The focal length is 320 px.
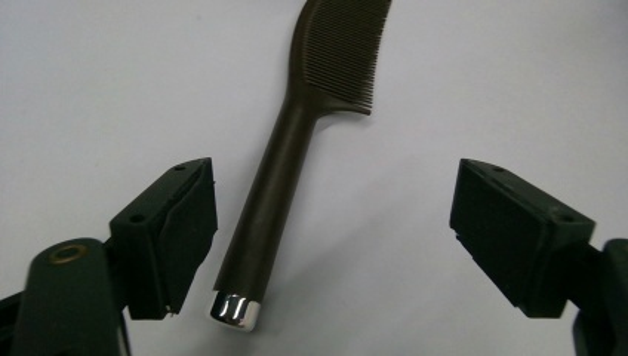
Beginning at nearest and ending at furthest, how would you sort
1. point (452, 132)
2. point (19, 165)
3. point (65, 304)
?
1. point (65, 304)
2. point (19, 165)
3. point (452, 132)

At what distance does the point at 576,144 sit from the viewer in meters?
0.189

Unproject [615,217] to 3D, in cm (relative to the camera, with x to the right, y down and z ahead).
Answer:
(16.2, 2.1, 17.2)

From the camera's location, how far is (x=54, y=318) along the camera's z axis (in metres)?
0.049

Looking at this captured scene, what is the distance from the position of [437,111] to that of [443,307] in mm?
105

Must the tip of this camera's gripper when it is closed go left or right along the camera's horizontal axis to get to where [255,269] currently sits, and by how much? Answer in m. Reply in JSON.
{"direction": "left", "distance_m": 0.032}

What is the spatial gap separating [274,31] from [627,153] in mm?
223

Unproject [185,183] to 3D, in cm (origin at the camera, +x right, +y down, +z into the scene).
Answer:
(-3.2, 0.1, 8.1)

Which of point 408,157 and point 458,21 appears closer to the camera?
point 408,157

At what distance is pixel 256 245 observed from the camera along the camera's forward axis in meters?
0.123

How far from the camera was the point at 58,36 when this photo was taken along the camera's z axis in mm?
172

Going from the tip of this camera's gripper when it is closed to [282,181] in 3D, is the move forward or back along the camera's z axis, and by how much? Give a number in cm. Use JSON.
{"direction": "forward", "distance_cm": 2.7}

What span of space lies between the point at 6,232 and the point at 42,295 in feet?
0.373

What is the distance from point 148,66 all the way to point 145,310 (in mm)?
146

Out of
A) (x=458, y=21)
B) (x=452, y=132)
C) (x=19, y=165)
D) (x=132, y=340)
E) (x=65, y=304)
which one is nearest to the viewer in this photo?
(x=65, y=304)

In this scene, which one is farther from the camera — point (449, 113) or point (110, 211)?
point (449, 113)

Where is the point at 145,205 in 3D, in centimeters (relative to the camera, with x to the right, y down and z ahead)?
(-3.8, 0.6, 7.2)

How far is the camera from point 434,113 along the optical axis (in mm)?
184

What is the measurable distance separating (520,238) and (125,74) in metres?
0.188

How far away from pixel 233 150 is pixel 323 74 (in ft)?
0.208

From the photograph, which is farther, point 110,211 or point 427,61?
point 427,61

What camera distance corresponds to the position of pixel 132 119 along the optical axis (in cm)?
15.8

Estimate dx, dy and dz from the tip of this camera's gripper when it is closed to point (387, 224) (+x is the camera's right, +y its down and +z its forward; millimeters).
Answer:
(25, 20, 42)

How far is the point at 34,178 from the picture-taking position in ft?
0.462

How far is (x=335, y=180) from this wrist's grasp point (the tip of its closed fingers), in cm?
4.8

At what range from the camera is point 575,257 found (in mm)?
69

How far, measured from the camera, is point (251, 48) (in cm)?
18.6
